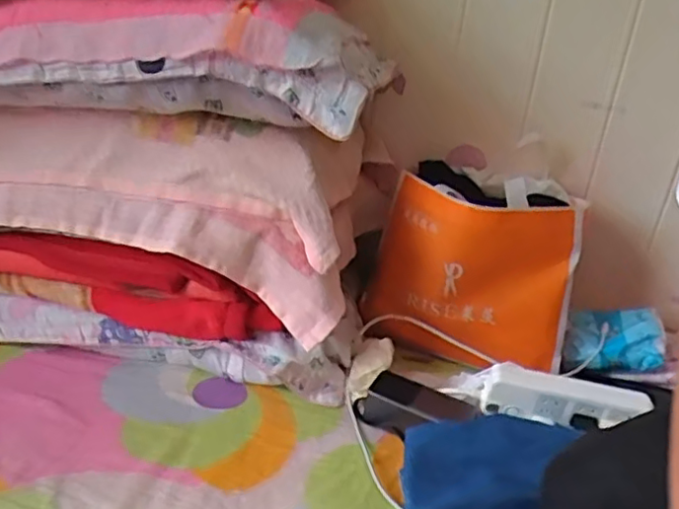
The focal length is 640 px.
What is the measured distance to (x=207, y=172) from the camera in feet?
2.40

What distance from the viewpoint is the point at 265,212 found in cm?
72.5

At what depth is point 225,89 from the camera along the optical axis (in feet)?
2.21

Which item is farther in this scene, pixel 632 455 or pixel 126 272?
pixel 126 272

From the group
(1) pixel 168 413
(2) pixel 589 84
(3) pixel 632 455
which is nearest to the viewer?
(3) pixel 632 455

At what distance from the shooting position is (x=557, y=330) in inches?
32.26

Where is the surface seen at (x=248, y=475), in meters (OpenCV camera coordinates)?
(-0.097, 0.236, 0.681)

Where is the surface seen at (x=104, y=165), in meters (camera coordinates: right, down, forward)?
(-0.275, -0.104, 0.750)

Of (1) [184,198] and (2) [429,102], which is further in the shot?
(2) [429,102]

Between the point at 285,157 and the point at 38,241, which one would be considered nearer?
the point at 285,157

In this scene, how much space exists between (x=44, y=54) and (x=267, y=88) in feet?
0.81

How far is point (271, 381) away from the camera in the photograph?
2.563 ft

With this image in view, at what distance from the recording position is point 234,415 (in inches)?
29.64

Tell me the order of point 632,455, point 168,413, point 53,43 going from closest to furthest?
point 632,455
point 53,43
point 168,413

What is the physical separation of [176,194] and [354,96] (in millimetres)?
244

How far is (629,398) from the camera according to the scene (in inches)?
28.06

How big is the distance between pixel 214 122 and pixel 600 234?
0.68 m

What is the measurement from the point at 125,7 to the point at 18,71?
5.15 inches

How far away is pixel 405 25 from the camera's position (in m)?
0.87

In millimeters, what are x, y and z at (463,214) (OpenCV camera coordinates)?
(149, -48, 766)

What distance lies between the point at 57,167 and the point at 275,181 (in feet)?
0.89

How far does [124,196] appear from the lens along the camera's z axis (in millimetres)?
752
